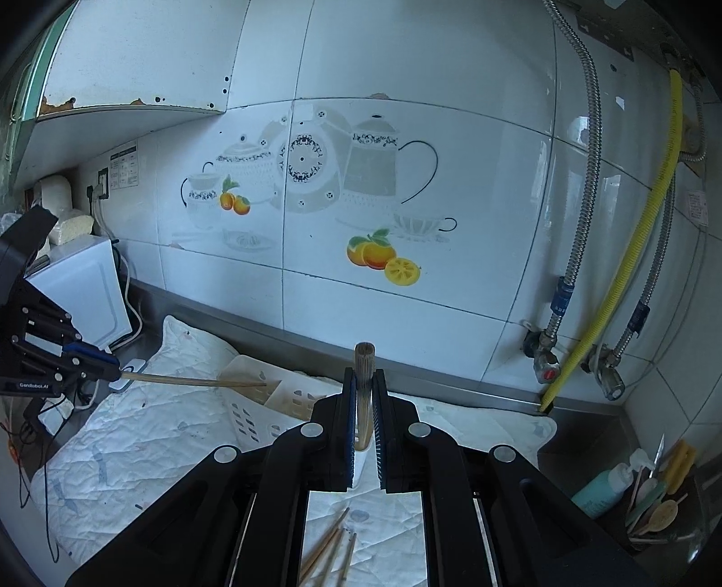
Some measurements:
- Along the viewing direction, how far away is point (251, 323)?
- ~46.1 centimeters.
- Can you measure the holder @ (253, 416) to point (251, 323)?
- ~20.8 centimeters.
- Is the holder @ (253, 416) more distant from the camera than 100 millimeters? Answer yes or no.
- Yes.
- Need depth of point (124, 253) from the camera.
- ~52.8 centimeters.
